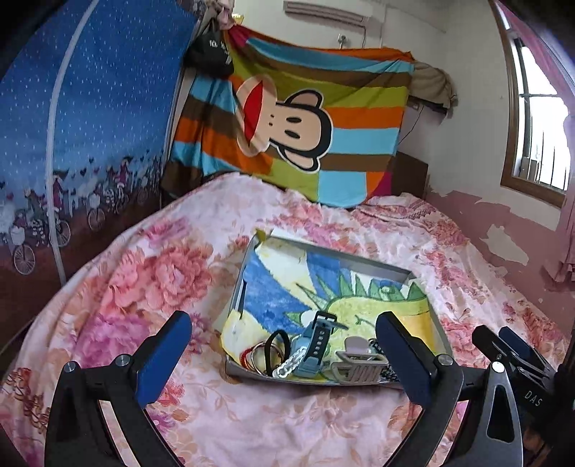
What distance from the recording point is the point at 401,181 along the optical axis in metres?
1.540

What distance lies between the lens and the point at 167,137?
102.0 cm

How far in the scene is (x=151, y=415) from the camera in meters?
0.132

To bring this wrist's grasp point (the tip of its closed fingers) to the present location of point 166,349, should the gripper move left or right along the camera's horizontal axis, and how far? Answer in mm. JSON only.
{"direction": "left", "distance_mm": 48}

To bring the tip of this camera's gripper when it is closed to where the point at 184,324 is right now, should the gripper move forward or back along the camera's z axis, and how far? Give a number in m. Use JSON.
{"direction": "back", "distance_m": 0.035}

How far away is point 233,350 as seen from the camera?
21.3cm

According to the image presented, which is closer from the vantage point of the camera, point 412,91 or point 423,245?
point 423,245

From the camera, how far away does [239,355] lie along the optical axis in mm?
216

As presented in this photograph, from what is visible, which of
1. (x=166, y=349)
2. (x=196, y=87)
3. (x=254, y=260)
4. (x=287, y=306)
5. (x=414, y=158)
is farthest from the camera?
(x=414, y=158)

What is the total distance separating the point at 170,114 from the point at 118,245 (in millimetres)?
979

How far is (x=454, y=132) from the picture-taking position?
1244 millimetres

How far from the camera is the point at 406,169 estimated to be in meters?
1.545

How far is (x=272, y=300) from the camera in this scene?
31.9 centimetres

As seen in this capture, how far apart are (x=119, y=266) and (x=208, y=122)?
46.55 inches

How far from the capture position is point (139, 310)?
244 millimetres

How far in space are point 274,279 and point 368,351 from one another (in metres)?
0.185

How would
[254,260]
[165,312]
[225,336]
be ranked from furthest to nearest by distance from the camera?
[254,260]
[165,312]
[225,336]

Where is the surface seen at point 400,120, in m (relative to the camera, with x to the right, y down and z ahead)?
(0.840, -0.940, 1.236)

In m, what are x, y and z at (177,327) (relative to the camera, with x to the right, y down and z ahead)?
(-0.049, 0.035, 0.089)

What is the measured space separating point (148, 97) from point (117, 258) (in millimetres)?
844

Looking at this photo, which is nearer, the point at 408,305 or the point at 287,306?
the point at 287,306

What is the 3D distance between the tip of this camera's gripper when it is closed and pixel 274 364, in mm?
144

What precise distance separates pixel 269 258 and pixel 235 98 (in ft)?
4.123

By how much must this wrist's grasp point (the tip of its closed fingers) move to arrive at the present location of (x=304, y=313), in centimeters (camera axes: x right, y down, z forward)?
(3.0, 5.8, 18.4)

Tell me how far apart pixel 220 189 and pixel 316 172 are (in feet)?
2.618

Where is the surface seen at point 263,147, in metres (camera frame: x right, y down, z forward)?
(-0.121, -0.601, 1.197)
